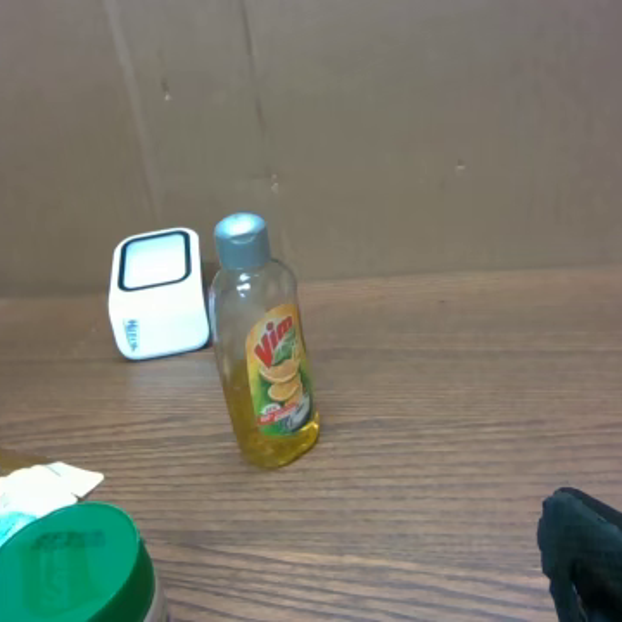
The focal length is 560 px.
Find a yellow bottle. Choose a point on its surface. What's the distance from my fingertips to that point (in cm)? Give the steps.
Where the fingertips would meet: at (271, 514), depth ≈ 9.5 cm
Yellow bottle: at (253, 294), depth ≈ 33.0 cm
Forward = object depth - fingertip depth = 33.0 - 9.5 = 23.5 cm
Right of the fingertips ≈ -1.1 cm
Down from the fingertips ≈ -4.3 cm
Total distance = √(forward² + right² + down²) = √(23.5² + (-1.1)² + (-4.3)²) = 23.9 cm
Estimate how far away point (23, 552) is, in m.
0.229
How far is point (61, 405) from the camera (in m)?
0.485
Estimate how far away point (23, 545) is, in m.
0.233
